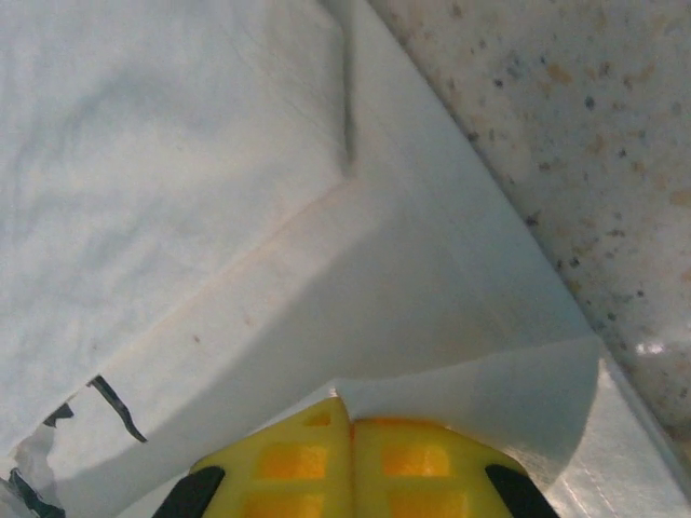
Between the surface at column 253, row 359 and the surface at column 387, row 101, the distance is 10 cm.
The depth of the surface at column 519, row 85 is 9 cm.
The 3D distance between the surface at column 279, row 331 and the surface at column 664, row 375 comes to 11 cm.
